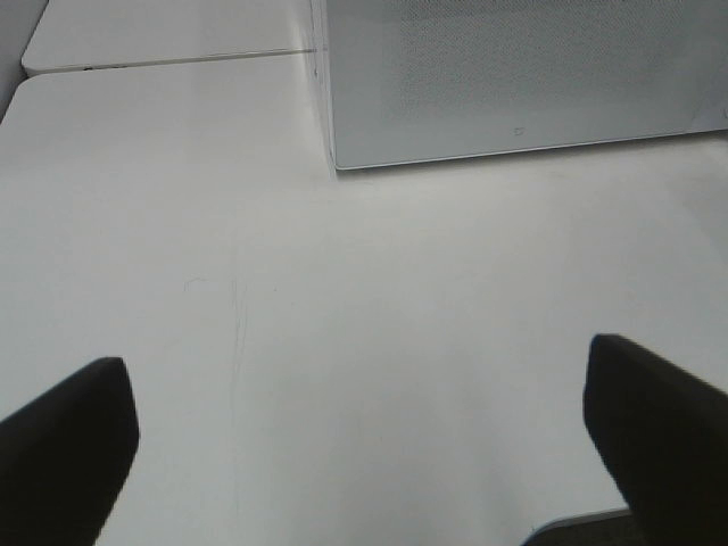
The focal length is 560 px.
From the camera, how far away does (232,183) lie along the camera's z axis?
53.6cm

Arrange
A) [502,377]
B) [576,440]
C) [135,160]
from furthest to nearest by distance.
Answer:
[135,160]
[502,377]
[576,440]

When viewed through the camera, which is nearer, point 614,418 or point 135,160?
point 614,418

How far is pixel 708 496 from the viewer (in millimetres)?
84

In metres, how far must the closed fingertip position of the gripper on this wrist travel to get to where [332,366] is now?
0.290

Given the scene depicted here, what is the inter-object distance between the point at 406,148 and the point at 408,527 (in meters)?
0.310

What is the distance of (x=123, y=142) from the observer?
1.902 feet

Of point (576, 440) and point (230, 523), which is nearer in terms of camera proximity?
point (230, 523)

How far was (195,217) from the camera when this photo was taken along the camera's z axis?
1.664 feet

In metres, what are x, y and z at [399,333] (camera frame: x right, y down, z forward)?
(0.029, 0.065, 0.423)

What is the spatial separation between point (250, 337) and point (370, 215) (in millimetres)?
156

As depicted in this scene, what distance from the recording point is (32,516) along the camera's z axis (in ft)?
0.281

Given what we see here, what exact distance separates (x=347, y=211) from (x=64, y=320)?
0.803 ft

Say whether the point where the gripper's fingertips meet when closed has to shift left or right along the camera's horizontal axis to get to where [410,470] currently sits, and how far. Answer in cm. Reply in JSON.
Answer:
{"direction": "right", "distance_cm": 3.0}

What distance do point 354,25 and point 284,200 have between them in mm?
176

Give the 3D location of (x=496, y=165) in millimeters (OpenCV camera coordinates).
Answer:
(131, -80, 546)

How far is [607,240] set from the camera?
480mm

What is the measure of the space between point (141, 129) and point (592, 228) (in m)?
0.457

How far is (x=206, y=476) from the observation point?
0.356 metres

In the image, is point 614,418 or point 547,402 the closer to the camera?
point 614,418

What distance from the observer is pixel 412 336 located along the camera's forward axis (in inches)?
16.57

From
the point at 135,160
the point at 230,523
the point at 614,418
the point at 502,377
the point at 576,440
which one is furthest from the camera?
the point at 135,160

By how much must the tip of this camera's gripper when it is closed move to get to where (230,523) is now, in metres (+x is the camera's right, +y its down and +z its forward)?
(-0.078, 0.132, 0.216)

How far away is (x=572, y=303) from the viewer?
43.8 cm

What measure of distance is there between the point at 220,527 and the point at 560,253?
328mm

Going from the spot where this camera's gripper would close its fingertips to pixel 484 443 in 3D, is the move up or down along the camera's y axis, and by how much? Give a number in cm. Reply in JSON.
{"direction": "down", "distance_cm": 9.5}

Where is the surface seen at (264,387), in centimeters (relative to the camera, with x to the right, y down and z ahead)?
(-6.8, 9.8, 39.5)
